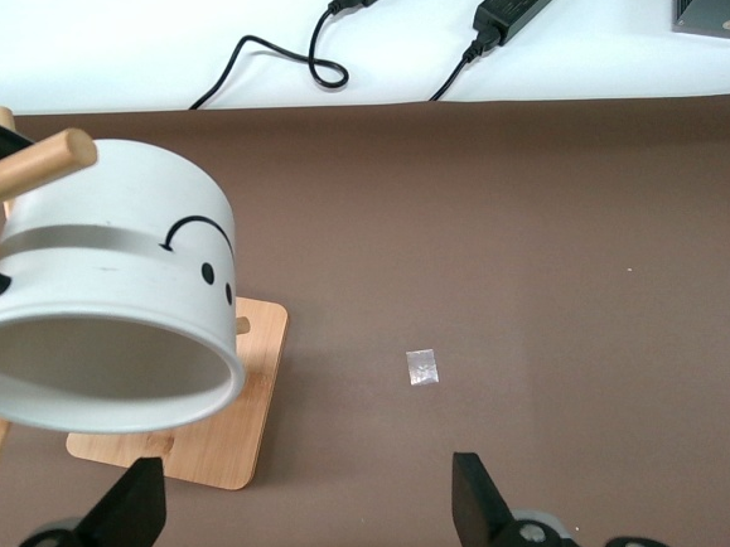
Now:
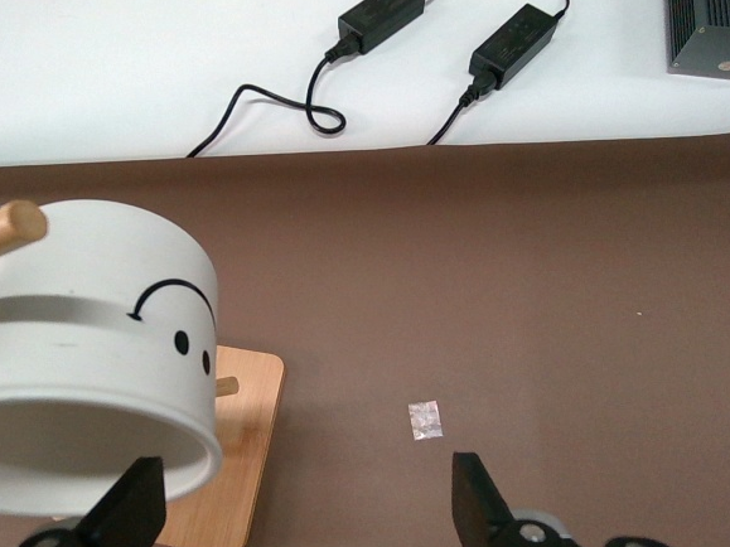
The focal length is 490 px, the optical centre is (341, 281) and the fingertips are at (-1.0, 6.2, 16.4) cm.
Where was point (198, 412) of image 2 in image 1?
[223, 335]
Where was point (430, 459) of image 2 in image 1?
[426, 403]
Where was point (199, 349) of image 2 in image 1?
[223, 281]
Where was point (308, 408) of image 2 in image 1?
[310, 355]
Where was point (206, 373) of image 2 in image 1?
[228, 303]
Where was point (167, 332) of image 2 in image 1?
[195, 263]
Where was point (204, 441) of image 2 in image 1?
[229, 361]
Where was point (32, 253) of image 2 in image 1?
[70, 186]
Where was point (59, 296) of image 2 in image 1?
[98, 226]
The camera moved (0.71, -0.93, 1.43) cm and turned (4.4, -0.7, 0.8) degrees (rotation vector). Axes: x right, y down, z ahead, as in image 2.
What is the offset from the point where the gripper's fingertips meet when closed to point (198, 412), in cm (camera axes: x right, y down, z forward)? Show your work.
In image 1: (223, 335)
Lens distortion: small
Corrected for the turn = (223, 335) rotated by (-4.4, 0.7, -0.8) degrees = (229, 375)
Disparity in y = 375 - 412 = -37 px
Pixels from centre = 375 - 281 = 94 px
Depth = (focal length × move down - pixels from centre × move ahead) / disparity = (490 × (-0.93) - 94 × 1.43) / (-37) = (-455.7 - 134.42) / (-37) = -590.12 / (-37) = 15.9 cm
Right of the camera = (x - centre x) × depth / focal length = (198 - 341) × 15.9 / 490 = -4.6 cm
Down from the camera = (y - centre y) × depth / focal length = (412 - 281) × 15.9 / 490 = 4.3 cm
Offset = (right, down, depth) - fingertips = (-4.6, 4.3, 15.9) - (-1.0, 6.2, 16.4) = (-3.6, -1.9, -0.5) cm
Would the fingertips close on that exact spot? no
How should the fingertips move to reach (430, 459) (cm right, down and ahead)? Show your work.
In image 1: (426, 403)
Lens distortion: small, but there's too little parallax to triangulate reliably
Depth ≈ 39.6 cm
Right of the camera = (x - centre x) × depth / focal length = (430 - 341) × 39.6 / 490 = 7.2 cm
Down from the camera = (y - centre y) × depth / focal length = (459 - 281) × 39.6 / 490 = 14.4 cm
Offset = (right, down, depth) - fingertips = (7.2, 14.4, 39.6) - (-1.0, 6.2, 16.4) = (8.2, 8.2, 23.2) cm
Would the fingertips close on that exact spot? no
